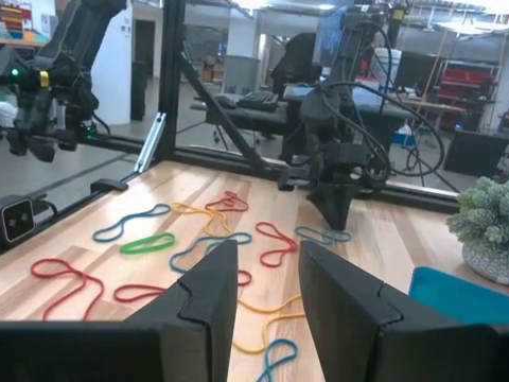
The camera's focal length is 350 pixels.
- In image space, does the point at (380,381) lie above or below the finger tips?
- below
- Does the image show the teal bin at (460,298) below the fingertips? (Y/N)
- Y
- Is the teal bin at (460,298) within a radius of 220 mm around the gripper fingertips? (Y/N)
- N
